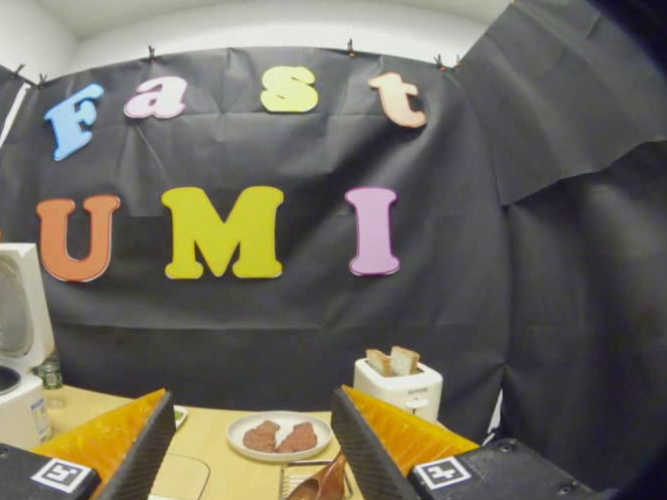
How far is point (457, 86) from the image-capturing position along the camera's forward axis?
1136 mm

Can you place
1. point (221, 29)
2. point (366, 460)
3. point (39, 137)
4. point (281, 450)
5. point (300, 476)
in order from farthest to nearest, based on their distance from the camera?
point (221, 29)
point (39, 137)
point (281, 450)
point (300, 476)
point (366, 460)

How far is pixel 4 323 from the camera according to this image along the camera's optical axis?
30.1 cm

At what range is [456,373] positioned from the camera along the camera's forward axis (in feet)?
2.995

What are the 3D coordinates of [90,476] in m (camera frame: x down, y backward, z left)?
(0.070, -0.045, 0.059)

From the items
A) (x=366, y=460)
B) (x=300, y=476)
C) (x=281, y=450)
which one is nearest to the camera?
(x=366, y=460)

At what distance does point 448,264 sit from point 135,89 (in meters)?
1.282

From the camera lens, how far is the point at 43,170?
28.51 inches

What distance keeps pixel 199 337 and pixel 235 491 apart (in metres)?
0.599

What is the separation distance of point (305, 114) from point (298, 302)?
69.5cm

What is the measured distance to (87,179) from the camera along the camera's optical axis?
766mm

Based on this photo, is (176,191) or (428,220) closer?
(176,191)

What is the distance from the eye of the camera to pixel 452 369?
917 mm

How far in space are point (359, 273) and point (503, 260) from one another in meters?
0.517

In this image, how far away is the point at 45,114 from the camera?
74.9cm

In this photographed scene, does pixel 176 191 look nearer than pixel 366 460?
No

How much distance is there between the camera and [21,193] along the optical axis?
27.01 inches

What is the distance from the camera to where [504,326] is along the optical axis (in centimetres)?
93.5

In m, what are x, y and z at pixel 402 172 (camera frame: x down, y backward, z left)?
(-0.285, -1.012, -0.237)

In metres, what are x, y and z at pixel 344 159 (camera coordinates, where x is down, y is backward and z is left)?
(-0.322, -0.977, -0.047)

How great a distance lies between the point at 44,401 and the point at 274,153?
0.938 m

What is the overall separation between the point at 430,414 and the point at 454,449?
0.461 m
